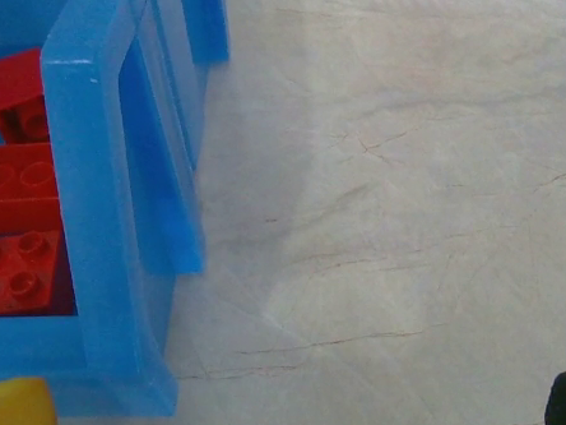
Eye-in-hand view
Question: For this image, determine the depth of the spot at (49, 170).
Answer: 0.20 m.

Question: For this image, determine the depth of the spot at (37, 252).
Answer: 0.17 m.

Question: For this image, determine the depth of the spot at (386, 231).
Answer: 0.20 m.

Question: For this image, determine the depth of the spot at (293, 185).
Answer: 0.22 m.

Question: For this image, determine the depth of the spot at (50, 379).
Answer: 0.11 m.

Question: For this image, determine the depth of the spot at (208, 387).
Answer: 0.16 m.

